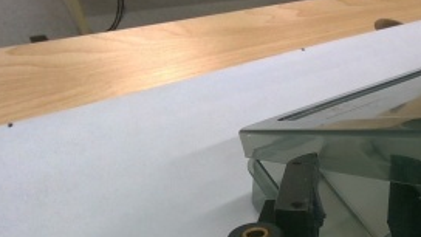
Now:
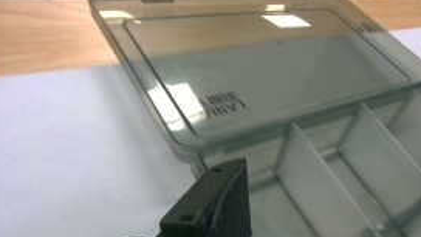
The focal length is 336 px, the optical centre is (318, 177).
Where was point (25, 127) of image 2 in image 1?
[97, 151]
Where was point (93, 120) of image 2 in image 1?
[151, 138]
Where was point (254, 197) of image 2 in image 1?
hidden
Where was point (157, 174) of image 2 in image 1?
[212, 181]
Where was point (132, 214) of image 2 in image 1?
[196, 218]
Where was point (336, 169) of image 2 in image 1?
hidden
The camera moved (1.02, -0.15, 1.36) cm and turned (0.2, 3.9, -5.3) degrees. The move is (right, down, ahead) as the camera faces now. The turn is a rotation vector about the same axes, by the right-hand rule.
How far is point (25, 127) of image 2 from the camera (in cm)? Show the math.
Match in image 1: (97, 151)
Lens distortion: small
Corrected for the turn = (97, 151) rotated by (-0.2, -3.9, 5.3) degrees = (66, 129)
Disparity in x = 66 - 25 = 41 px
Pixels from centre = 66 - 318 = -252 px
Depth = (focal length · move right - pixels from centre · move ahead) / disparity = (336 · 1.02 - (-252) · 1.36) / 41 = (342.72 - (-342.72)) / 41 = 685.44 / 41 = 16.7 cm
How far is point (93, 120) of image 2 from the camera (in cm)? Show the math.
Match in image 1: (151, 138)
Lens distortion: small
Corrected for the turn = (151, 138) rotated by (-0.2, -3.9, 5.3) degrees = (126, 121)
Disparity in x = 126 - 93 = 33 px
Pixels from centre = 126 - 318 = -192 px
Depth = (focal length · move right - pixels from centre · move ahead) / disparity = (336 · 1.02 - (-192) · 1.36) / 33 = (342.72 - (-261.12)) / 33 = 603.84 / 33 = 18.3 cm
